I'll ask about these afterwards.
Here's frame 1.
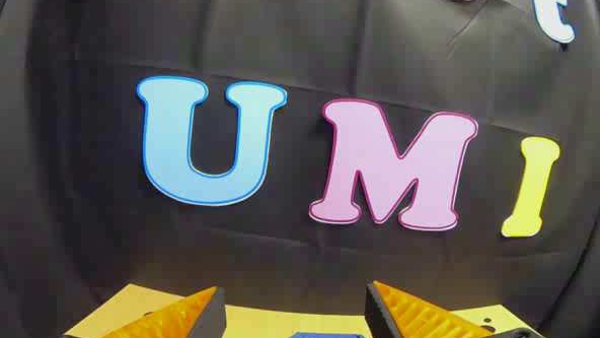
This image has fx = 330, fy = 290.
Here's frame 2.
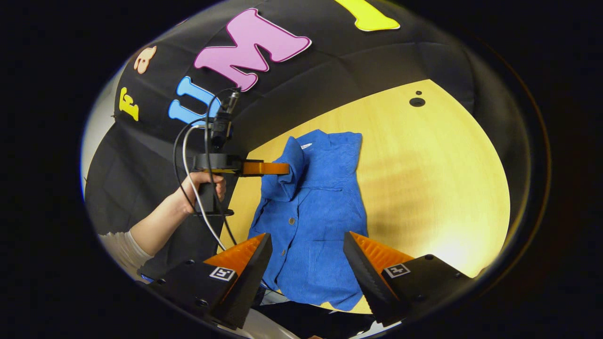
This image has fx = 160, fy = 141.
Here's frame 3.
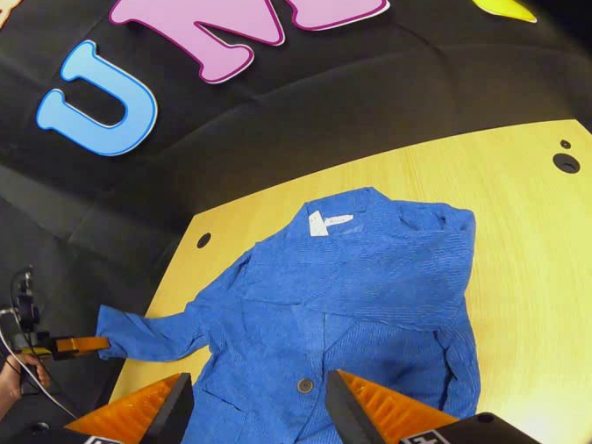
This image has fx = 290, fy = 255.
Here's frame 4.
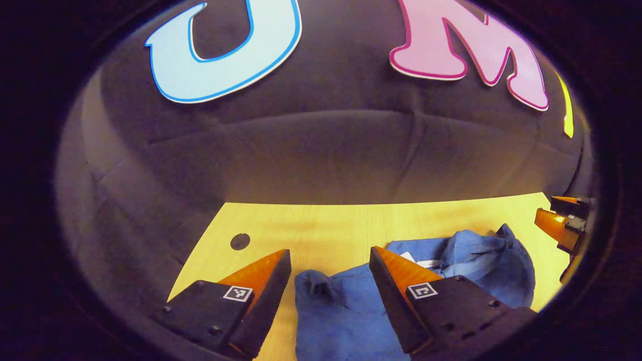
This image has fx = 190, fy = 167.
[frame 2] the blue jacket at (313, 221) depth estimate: 36.5 cm.
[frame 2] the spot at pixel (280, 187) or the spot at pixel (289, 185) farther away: The spot at pixel (280, 187).
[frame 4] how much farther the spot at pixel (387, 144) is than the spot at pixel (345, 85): 5.6 cm.
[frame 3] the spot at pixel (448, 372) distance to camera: 22.3 cm.
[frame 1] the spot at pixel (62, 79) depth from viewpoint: 63.1 cm.
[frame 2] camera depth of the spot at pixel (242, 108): 58.1 cm.
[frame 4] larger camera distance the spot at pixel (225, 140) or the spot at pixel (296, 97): The spot at pixel (225, 140).
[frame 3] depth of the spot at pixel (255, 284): 49.0 cm.
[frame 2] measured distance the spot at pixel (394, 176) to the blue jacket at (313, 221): 22.9 cm.
